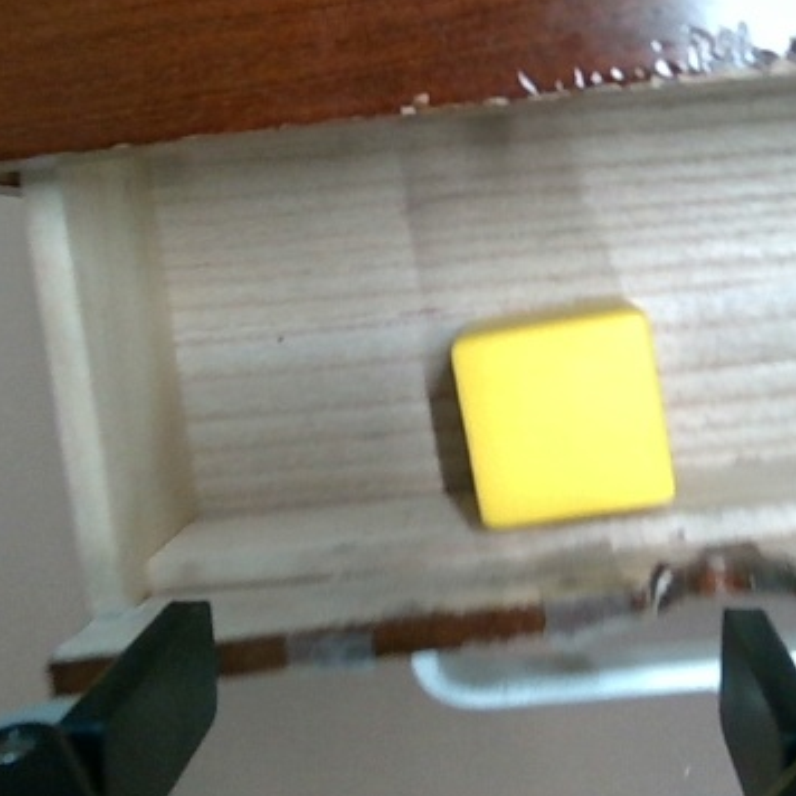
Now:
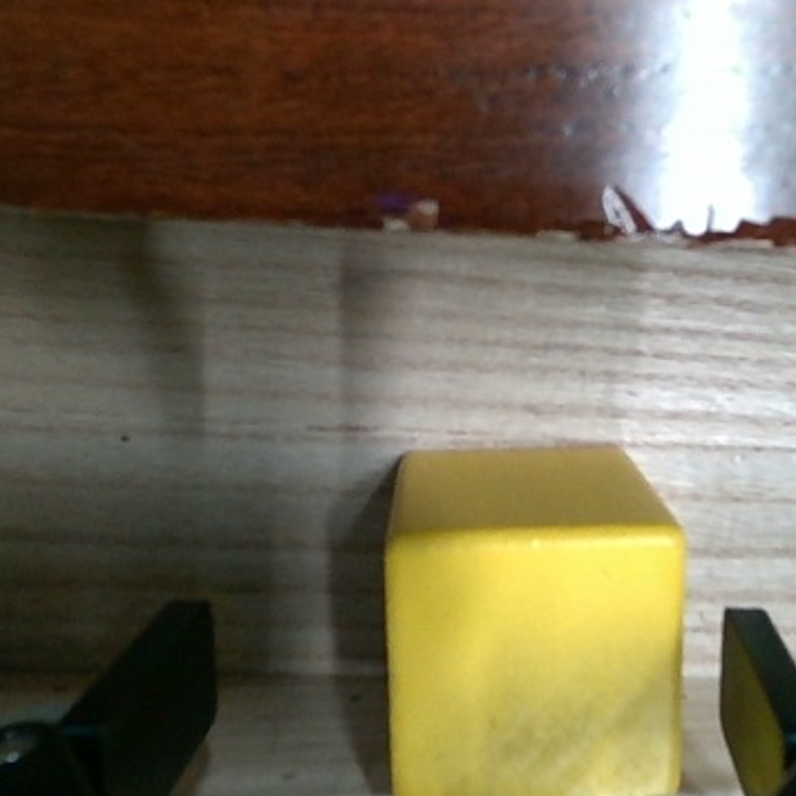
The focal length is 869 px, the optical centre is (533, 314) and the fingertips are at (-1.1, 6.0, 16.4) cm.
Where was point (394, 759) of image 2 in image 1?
[478, 490]
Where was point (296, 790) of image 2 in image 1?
[423, 535]
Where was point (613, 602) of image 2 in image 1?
[606, 365]
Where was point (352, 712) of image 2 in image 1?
[456, 501]
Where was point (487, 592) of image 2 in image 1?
[519, 368]
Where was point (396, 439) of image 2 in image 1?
[462, 313]
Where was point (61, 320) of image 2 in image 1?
[229, 265]
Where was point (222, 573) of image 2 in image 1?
[357, 426]
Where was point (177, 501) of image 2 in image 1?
[321, 378]
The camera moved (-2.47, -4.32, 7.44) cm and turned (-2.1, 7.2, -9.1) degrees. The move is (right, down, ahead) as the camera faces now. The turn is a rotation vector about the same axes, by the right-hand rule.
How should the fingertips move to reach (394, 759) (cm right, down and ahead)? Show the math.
In image 1: (478, 490)
Lens distortion: small
Corrected for the turn = (478, 490) rotated by (2.1, -7.2, 9.1) degrees = (343, 440)
Parallax in y = 440 − 759 = -319 px
Pixels from centre = 440 − 314 = 126 px
Depth = (focal length × move down − pixels from centre × move ahead) ÷ parallax = (869 × (-4.32) − 126 × 7.44) ÷ (-319) = (-3754.08 − 937.44) ÷ (-319) = -4691.52 ÷ (-319) = 14.7 cm
Right of the camera = (x − centre x) × depth ÷ focal length = (394 − 533) × 14.7 ÷ 869 = -2.4 cm
Down from the camera = (y − centre y) × depth ÷ focal length = (759 − 314) × 14.7 ÷ 869 = 7.5 cm
Offset = (right, down, depth) − fingertips = (-2.4, 7.5, 14.7) − (-1.1, 6.0, 16.4) = (-1.3, 1.5, -1.7) cm
Between the fingers? maybe
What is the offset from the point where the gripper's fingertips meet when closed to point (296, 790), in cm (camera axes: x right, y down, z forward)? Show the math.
In image 1: (423, 535)
Lens distortion: small
Corrected for the turn = (423, 535) rotated by (2.1, -7.2, 9.1) degrees = (279, 478)
Parallax in y = 478 − 790 = -312 px
Pixels from centre = 478 − 314 = 164 px
Depth = (focal length × move down − pixels from centre × move ahead) ÷ parallax = (869 × (-4.32) − 164 × 7.44) ÷ (-312) = (-3754.08 − 1220.16) ÷ (-312) = -4974.24 ÷ (-312) = 15.9 cm
Right of the camera = (x − centre x) × depth ÷ focal length = (296 − 533) × 15.9 ÷ 869 = -4.3 cm
Down from the camera = (y − centre y) × depth ÷ focal length = (790 − 314) × 15.9 ÷ 869 = 8.7 cm
Offset = (right, down, depth) − fingertips = (-4.3, 8.7, 15.9) − (-1.1, 6.0, 16.4) = (-3.2, 2.7, -0.5) cm
Between the fingers? no
